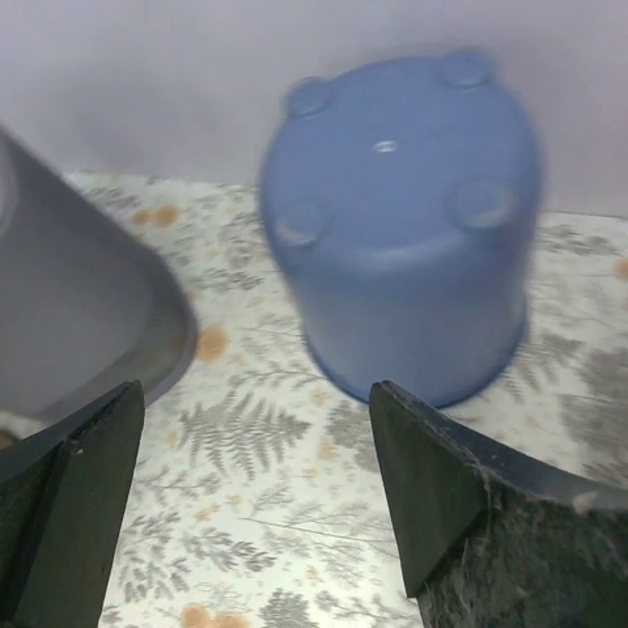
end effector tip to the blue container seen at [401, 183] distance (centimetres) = 23
